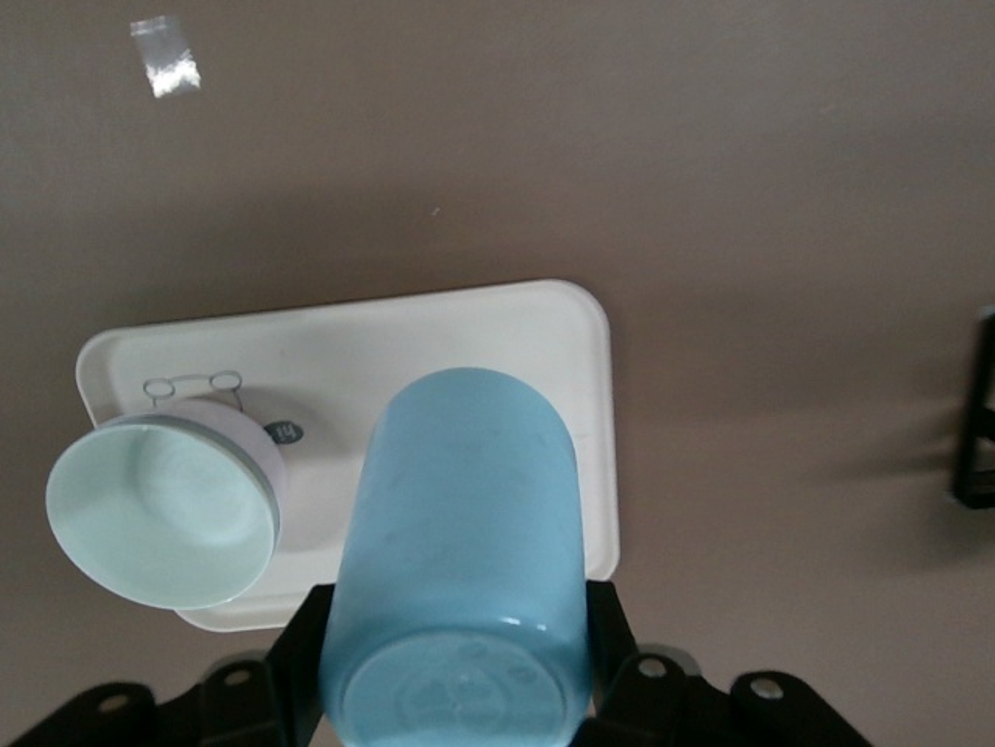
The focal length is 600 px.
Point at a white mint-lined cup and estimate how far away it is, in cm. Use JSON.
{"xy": [164, 514], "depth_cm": 37.1}
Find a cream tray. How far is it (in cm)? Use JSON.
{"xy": [513, 321], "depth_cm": 34.4}
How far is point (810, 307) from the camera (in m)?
0.345
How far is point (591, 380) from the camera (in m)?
0.359
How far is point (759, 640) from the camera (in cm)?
44.1
